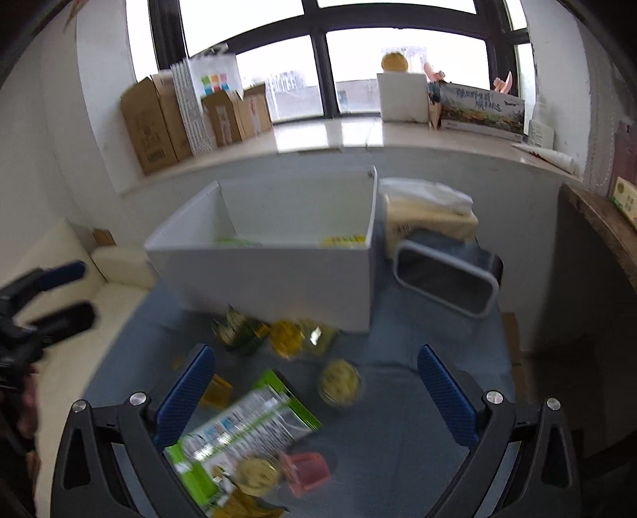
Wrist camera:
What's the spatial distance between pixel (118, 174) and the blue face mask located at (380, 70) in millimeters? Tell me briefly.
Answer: I can't find the blue face mask in this picture.
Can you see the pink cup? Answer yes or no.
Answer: yes
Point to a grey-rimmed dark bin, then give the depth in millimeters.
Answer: (446, 275), 249 millimeters
